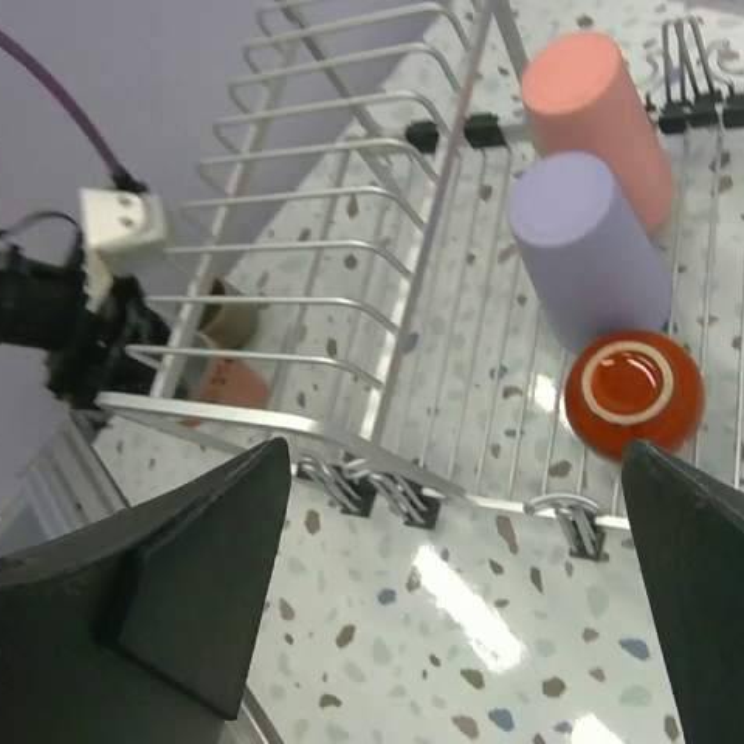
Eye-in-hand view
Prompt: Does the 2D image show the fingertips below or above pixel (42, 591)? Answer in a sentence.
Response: The fingertips appear above pixel (42, 591) in the 2D image.

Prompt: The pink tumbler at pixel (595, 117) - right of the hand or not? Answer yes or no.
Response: Yes

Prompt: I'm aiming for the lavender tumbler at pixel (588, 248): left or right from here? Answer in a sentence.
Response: The lateral correction needed for the lavender tumbler at pixel (588, 248) is to the right.

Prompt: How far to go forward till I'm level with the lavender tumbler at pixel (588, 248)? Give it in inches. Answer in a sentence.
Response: The along-axis distance from the fingertips to the lavender tumbler at pixel (588, 248) works out to 6.9 in.

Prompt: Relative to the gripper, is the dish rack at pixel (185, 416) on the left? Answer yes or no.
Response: Yes

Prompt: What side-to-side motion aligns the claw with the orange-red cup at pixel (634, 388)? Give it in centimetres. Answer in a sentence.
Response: The left-right offset of the orange-red cup at pixel (634, 388) with respect to the end effector is 10.0 cm to the right.

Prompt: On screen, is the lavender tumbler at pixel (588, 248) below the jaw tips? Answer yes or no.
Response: No.

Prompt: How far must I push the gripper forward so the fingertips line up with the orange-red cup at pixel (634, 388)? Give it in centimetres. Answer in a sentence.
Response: Along where the gripper points, the separation between its tips and the orange-red cup at pixel (634, 388) is 13.6 cm.

